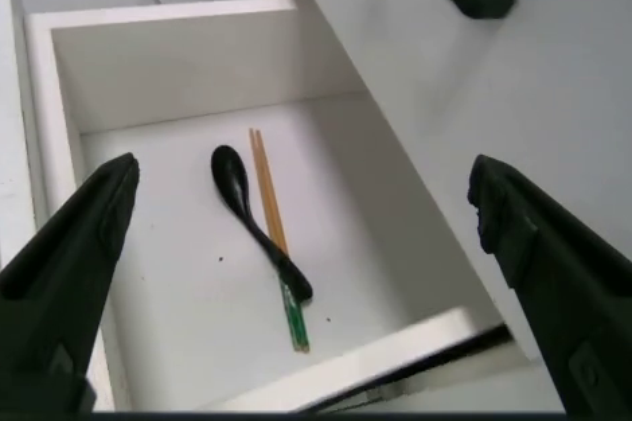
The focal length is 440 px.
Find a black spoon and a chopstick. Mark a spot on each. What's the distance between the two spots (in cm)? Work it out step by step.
Black spoon: at (229, 170), depth ≈ 43.3 cm
Chopstick: at (261, 163), depth ≈ 46.5 cm
Offset across the image ≈ 3.2 cm
Depth offset = 46.5 - 43.3 = 3.2 cm
Total distance = √(offset across the image² + depth offset²) = √(3.2² + 3.2²) = 4.5 cm
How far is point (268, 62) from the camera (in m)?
0.447
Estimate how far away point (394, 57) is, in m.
0.271
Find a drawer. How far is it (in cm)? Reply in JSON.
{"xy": [151, 82], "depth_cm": 41.4}
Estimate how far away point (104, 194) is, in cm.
10.0
